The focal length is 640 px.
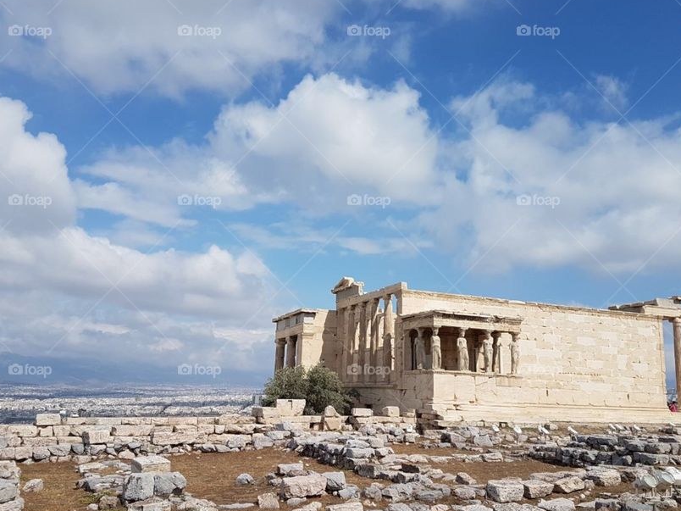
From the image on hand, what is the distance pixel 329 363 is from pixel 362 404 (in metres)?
4.42

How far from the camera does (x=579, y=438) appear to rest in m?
20.2

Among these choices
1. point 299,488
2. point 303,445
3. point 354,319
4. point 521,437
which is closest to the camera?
point 299,488

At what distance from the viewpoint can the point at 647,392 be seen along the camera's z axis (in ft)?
110

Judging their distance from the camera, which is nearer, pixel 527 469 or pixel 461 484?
pixel 461 484

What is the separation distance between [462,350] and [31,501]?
746 inches

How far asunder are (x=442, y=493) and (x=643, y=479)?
328cm

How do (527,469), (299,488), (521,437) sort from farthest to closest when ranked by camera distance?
(521,437), (527,469), (299,488)

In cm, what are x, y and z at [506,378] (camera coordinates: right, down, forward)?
(718, 534, 2775)

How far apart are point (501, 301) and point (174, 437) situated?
58.5ft

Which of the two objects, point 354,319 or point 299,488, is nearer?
point 299,488

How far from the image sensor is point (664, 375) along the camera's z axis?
34.4 metres

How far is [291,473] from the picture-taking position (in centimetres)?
1320

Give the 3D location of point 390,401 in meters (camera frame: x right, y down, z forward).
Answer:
(2.23, 6.44, 28.35)

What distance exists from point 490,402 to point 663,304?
50.3 feet

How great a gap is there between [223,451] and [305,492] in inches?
341

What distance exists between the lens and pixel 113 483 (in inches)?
476

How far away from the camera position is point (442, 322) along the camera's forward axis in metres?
26.6

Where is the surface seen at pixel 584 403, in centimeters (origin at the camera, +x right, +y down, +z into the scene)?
(1187, 725, 3116)

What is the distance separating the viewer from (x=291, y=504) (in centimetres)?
1039

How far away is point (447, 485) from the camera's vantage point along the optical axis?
1224cm

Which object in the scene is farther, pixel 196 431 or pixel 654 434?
pixel 654 434

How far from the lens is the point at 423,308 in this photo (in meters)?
29.6
